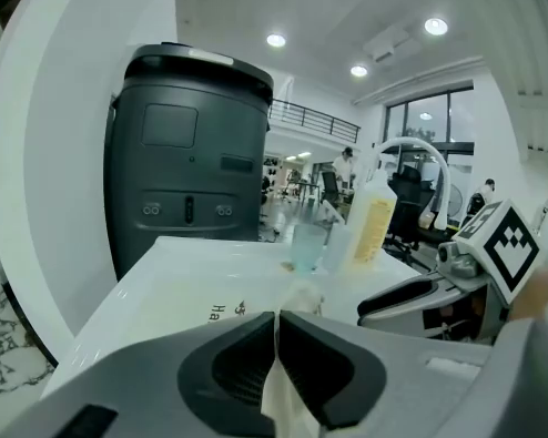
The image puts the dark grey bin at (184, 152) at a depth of 0.45 m.
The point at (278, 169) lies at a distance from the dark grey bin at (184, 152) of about 5.49 m.
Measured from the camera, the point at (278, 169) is 5.70 m away.
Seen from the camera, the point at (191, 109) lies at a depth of 0.42 m.
